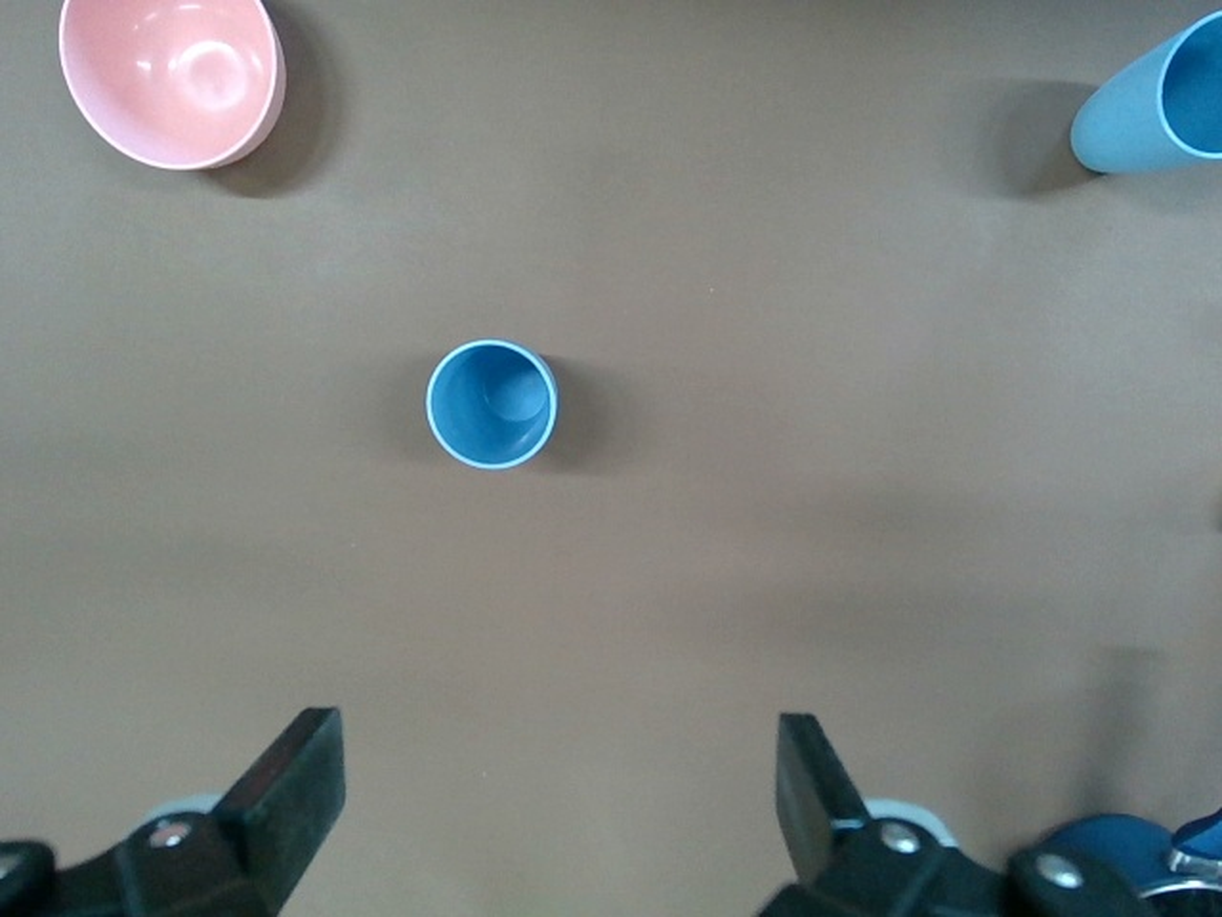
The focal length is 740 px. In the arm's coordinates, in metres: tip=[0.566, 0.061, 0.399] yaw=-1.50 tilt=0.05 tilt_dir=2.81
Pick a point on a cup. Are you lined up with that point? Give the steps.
Cup: at (493, 400)
Spot straight below the gripper: (605, 456)
Error right in the image ≈ -0.083 m
Error up in the image ≈ 0.044 m
Image right, in the arm's axes = (cos(yaw), sin(yaw)) = (cos(-1.50), sin(-1.50)) = (0.071, -0.997)
Image up, in the arm's axes = (-sin(yaw), cos(yaw)) = (0.997, 0.071)
Move = error right × image right + error up × image up = -0.083 × (0.071, -0.997) + 0.044 × (0.997, 0.071) = (0.038, 0.086) m
Goal = tip + move = (0.566, 0.061) + (0.038, 0.086) = (0.604, 0.147) m
Distance to move = √(0.038² + 0.086²) = 0.094 m
Lined up (within 0.02 m)? 0.094 ≥ 0.02, so no
